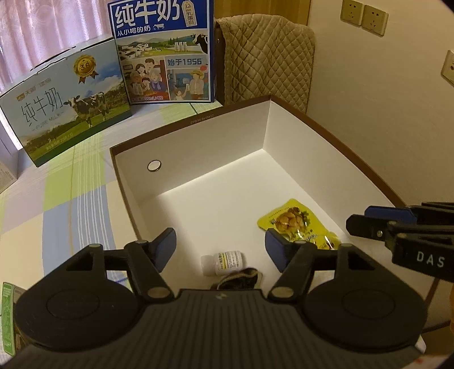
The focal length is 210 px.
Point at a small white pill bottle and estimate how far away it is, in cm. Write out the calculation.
Pixel: (221, 263)
Opposite edges: (201, 267), (243, 260)
Size in pixels = √((243 − 201)² + (267 − 260)²) = 43 px
Physical size ≈ 4.8 cm
Depth = focal length × physical size ÷ size in pixels = 210 × 4.8 ÷ 43 = 23.4 cm
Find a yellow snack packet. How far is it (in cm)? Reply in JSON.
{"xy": [294, 220], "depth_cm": 26.7}
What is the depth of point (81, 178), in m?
0.33
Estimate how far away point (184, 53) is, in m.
0.38
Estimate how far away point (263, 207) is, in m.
0.30
